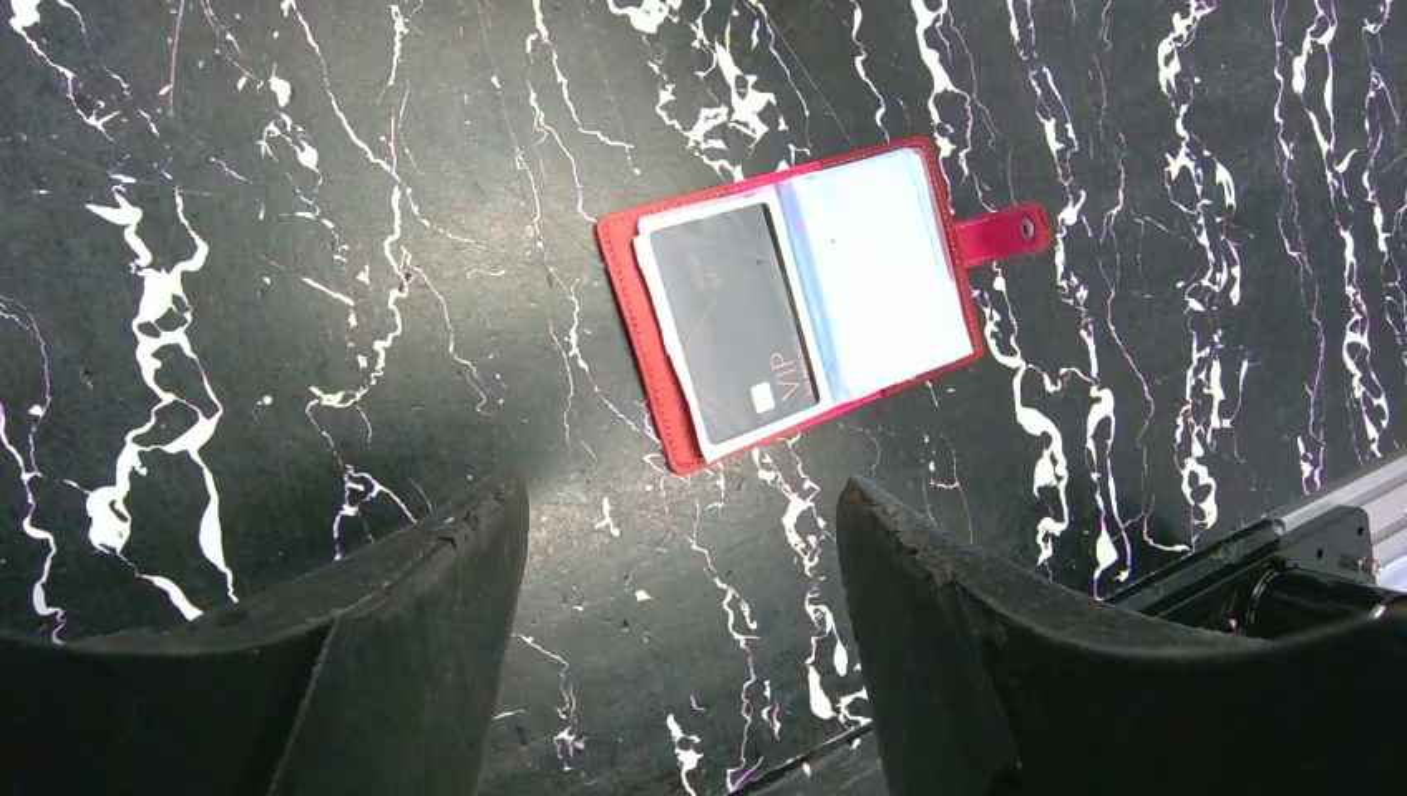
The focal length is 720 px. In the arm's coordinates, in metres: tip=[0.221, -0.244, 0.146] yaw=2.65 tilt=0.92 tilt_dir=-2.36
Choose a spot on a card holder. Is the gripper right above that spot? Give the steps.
Card holder: pixel (788, 274)
Spot straight below the gripper: (558, 447)
Gap right in the picture ≈ 0.090 m
Gap up in the picture ≈ 0.069 m
Picture right, in the arm's axes = (cos(yaw), sin(yaw)) = (cos(2.65), sin(2.65)) = (-0.882, 0.472)
Picture up, in the arm's axes = (-sin(yaw), cos(yaw)) = (-0.472, -0.882)
Move = gap right * picture right + gap up * picture up = 0.090 * (-0.882, 0.472) + 0.069 * (-0.472, -0.882) = (-0.112, -0.018) m
New position = tip + move = (0.221, -0.244) + (-0.112, -0.018) = (0.109, -0.262) m
Length of the move = sqrt((-0.112)^2 + (-0.018)^2) = 0.113 m
Lined up (within 0.02 m)? 0.113 >= 0.02, so no
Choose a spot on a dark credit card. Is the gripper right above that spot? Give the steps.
Dark credit card: pixel (715, 252)
Spot straight below the gripper: (558, 447)
Gap right in the picture ≈ 0.058 m
Gap up in the picture ≈ 0.075 m
Picture right, in the arm's axes = (cos(yaw), sin(yaw)) = (cos(2.65), sin(2.65)) = (-0.882, 0.472)
Picture up, in the arm's axes = (-sin(yaw), cos(yaw)) = (-0.472, -0.882)
Move = gap right * picture right + gap up * picture up = 0.058 * (-0.882, 0.472) + 0.075 * (-0.472, -0.882) = (-0.087, -0.039) m
New position = tip + move = (0.221, -0.244) + (-0.087, -0.039) = (0.134, -0.283) m
Length of the move = sqrt((-0.087)^2 + (-0.039)^2) = 0.095 m
Lined up (within 0.02 m)? 0.095 >= 0.02, so no
